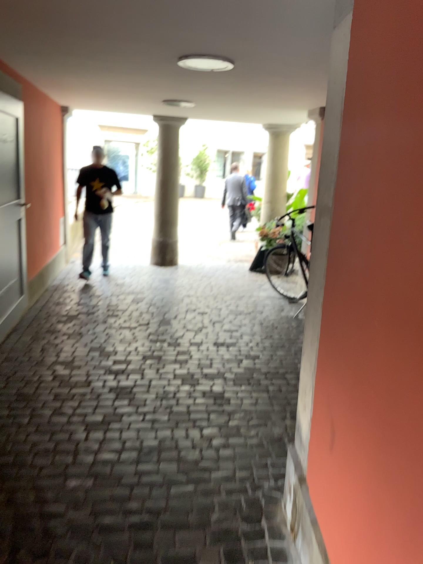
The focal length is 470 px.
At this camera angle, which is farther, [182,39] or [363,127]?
[182,39]

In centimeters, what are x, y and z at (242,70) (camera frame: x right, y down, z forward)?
(22, -141, 325)

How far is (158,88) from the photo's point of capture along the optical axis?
4250mm

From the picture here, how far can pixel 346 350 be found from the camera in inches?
50.9

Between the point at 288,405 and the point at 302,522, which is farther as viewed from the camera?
the point at 288,405

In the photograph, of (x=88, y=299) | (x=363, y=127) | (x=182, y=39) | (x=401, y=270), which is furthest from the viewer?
(x=88, y=299)

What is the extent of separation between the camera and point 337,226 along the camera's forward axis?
1.41 meters

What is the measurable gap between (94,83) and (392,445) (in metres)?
4.16

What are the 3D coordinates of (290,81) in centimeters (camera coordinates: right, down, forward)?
(59, -143, 348)

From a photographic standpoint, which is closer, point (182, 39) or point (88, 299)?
point (182, 39)

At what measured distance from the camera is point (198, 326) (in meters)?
4.32

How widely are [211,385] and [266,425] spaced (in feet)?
1.92

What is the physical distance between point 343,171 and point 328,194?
217 millimetres

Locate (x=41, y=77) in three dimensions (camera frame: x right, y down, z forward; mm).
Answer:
(-1465, -1724, 4102)

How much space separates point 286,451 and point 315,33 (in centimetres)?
192

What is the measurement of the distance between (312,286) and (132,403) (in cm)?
154

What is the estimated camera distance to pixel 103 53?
3.03m

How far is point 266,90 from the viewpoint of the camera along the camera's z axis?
393 centimetres

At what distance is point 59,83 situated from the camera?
14.5 ft

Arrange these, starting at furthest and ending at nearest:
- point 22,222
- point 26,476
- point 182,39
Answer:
point 22,222
point 182,39
point 26,476

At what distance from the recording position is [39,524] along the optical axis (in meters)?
1.81

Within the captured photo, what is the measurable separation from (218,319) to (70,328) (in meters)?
1.35

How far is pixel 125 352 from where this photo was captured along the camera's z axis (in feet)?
11.9
